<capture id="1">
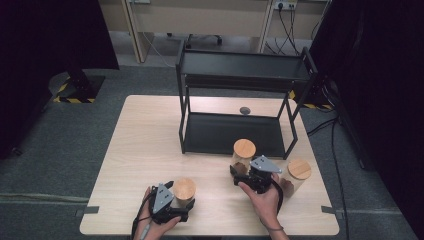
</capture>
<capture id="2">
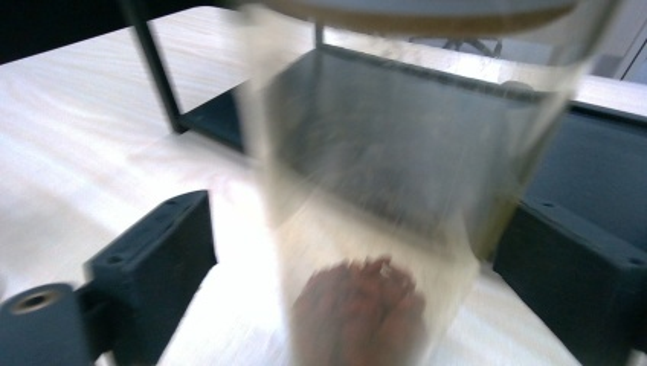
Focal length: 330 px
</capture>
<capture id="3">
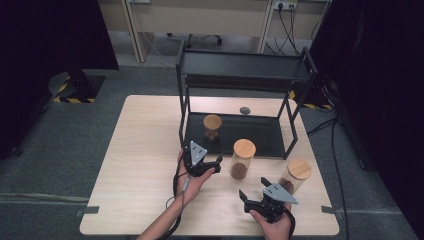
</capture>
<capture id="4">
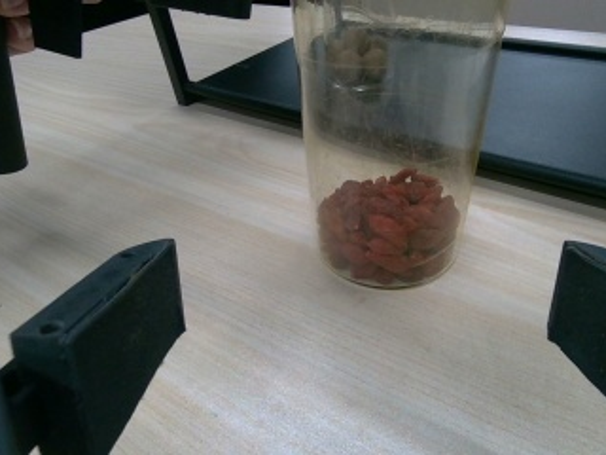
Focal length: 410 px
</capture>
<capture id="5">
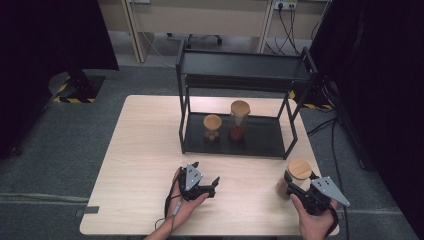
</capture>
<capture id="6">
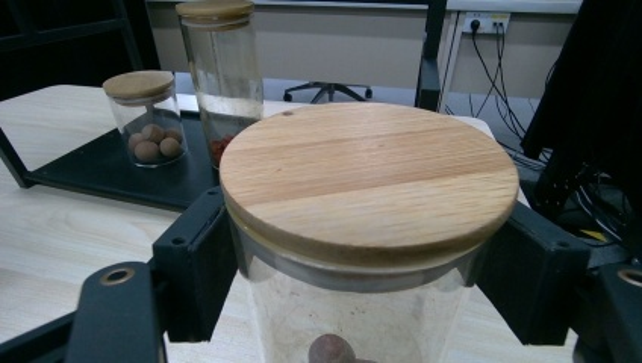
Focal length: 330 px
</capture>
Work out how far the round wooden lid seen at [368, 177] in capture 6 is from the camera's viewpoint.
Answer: Approx. 6.5 cm.
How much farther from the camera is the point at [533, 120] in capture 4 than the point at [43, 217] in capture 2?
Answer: 3.6 cm.
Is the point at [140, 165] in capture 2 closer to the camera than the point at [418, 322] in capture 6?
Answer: No.
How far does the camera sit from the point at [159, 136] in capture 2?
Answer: Approx. 27.5 cm.
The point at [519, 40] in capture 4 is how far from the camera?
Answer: Approx. 34.0 cm.
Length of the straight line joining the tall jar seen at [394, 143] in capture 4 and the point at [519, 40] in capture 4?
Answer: Approx. 29.5 cm.
